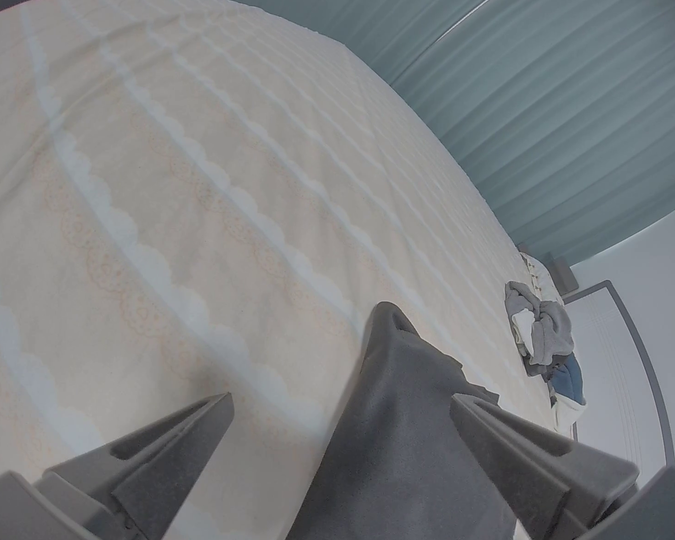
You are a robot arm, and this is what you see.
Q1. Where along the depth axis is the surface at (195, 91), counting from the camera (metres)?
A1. That's 0.177 m.

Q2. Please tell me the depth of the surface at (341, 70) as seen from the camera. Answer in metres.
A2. I'd say 0.545 m.

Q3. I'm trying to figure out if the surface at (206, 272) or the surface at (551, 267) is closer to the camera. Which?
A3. The surface at (206, 272) sits closer.

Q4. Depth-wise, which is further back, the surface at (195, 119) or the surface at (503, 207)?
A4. Farther: the surface at (503, 207)

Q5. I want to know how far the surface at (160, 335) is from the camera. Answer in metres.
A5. Estimated at 0.093 m.

